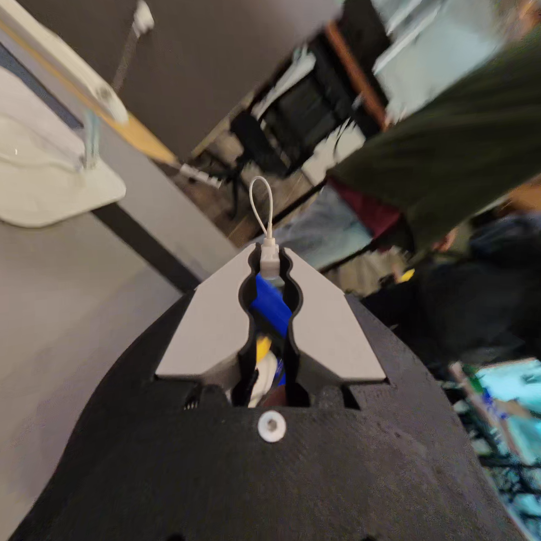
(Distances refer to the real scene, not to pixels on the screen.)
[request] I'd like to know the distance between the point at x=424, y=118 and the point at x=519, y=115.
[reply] Approx. 0.188 metres
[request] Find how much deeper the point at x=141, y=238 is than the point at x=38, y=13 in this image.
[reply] Approx. 0.178 metres
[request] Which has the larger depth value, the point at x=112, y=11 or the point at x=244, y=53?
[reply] The point at x=244, y=53
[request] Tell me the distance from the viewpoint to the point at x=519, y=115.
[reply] Approx. 0.507 metres
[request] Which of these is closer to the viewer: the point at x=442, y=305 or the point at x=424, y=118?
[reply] The point at x=424, y=118
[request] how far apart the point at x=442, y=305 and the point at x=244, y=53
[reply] Approx. 1.049 metres
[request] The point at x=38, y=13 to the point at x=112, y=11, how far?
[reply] Approx. 0.055 metres
